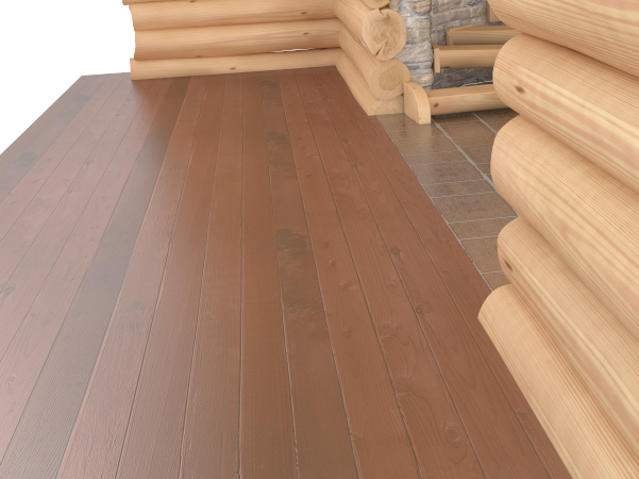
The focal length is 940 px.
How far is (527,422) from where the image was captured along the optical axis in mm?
3142

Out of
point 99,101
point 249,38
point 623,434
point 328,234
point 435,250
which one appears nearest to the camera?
point 623,434

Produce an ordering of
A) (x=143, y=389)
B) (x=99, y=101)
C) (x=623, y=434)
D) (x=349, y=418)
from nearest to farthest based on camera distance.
(x=623, y=434)
(x=349, y=418)
(x=143, y=389)
(x=99, y=101)

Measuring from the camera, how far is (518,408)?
3.24 m

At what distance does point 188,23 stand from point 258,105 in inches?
94.6

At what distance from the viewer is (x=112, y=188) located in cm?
654

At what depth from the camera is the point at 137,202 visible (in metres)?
6.17

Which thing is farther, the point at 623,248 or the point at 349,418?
the point at 349,418

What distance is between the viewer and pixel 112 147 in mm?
7779

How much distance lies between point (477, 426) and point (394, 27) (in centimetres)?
539

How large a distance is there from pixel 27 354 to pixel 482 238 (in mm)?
2326

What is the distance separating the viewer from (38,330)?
429 centimetres

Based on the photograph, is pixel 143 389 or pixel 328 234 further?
pixel 328 234

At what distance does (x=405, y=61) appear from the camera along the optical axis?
26.7 ft

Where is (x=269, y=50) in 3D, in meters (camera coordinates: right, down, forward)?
(-0.56, -2.16, 11.10)

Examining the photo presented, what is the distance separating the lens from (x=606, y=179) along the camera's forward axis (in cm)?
275

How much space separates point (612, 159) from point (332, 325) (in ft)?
6.02

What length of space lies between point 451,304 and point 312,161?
9.52ft

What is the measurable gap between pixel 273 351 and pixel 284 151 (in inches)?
139

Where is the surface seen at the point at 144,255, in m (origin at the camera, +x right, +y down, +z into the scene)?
(-0.93, 0.09, 5.15)

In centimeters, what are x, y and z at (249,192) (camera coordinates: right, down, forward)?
(-45, -30, 620)

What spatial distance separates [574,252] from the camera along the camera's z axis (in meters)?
2.72
